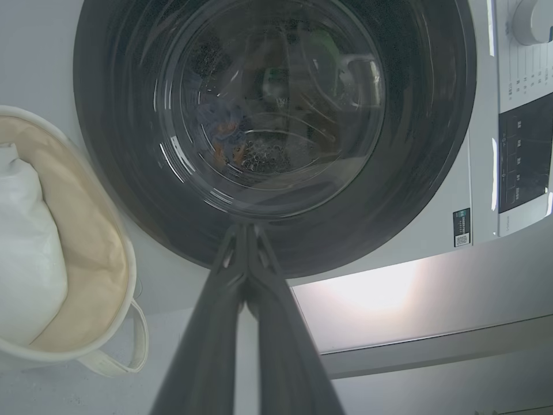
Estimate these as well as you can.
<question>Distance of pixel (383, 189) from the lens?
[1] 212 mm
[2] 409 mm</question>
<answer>2</answer>
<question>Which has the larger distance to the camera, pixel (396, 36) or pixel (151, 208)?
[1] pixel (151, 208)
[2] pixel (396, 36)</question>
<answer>1</answer>
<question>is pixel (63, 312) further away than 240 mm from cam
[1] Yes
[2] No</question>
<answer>1</answer>
